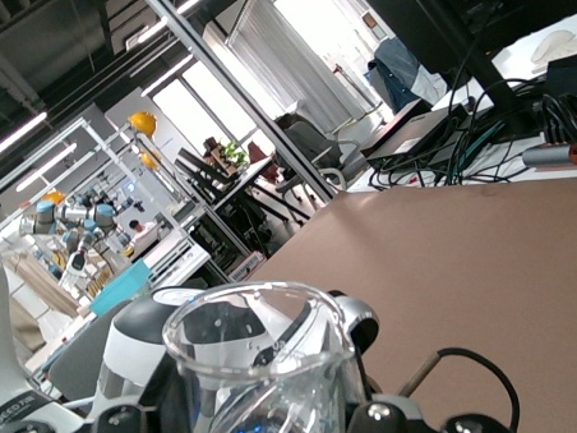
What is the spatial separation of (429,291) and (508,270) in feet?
0.389

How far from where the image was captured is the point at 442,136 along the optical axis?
1079 millimetres

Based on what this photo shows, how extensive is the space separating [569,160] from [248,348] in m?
0.647

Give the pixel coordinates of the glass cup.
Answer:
(258, 383)

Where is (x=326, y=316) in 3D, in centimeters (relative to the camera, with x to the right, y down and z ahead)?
(1.2, 3.1, 15.8)

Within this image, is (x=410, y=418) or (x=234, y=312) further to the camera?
(x=234, y=312)

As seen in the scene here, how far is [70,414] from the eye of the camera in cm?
44.3

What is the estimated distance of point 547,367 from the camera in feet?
1.410

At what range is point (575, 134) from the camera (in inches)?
24.40

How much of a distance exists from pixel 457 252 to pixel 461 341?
0.185 metres

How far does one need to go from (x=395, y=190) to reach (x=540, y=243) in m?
0.530

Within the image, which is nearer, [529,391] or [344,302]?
[344,302]

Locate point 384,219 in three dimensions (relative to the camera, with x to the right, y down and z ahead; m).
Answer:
(0.195, 0.004, 0.999)

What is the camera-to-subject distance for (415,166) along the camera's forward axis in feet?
3.648

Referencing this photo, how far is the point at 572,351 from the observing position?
16.64 inches

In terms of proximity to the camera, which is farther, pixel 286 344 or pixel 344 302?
pixel 344 302

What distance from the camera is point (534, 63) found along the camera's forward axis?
45.09 inches

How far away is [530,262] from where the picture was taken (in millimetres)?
557
